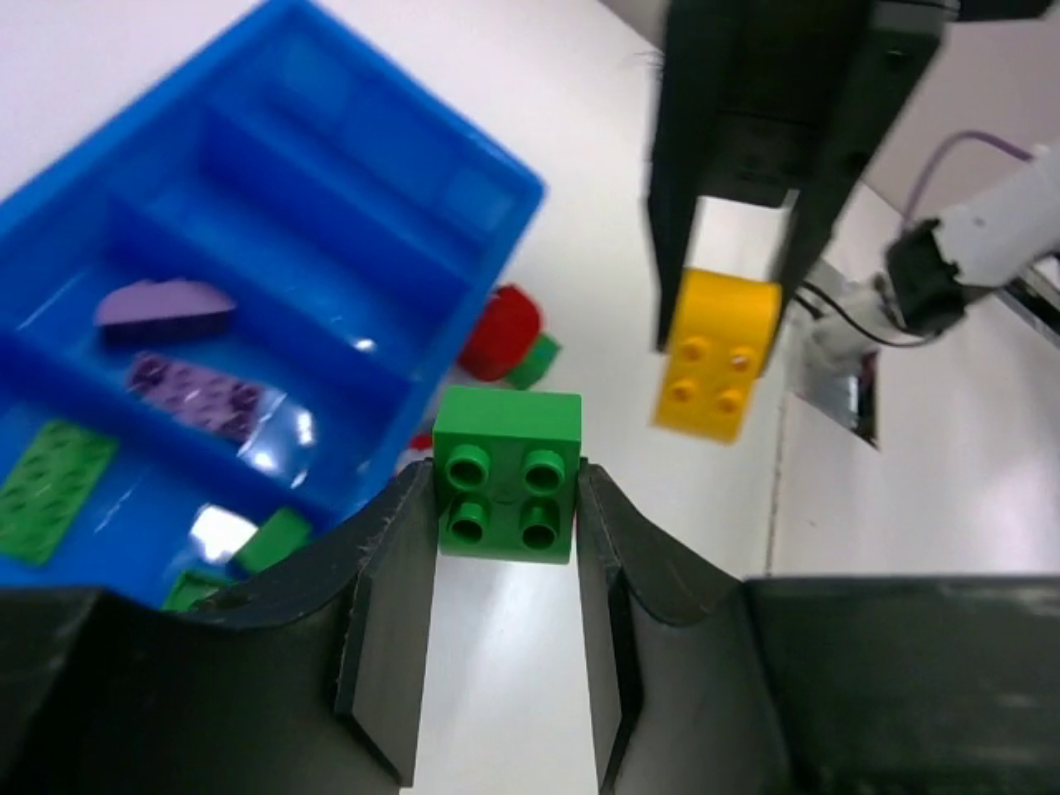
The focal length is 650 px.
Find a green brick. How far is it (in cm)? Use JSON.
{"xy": [505, 446], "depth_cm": 13.6}
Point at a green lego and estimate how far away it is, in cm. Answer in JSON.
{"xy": [50, 484], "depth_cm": 29.8}
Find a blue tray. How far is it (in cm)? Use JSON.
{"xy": [289, 174], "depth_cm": 38.3}
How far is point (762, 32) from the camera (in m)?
0.207
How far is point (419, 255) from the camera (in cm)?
40.0
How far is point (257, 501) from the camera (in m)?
0.337
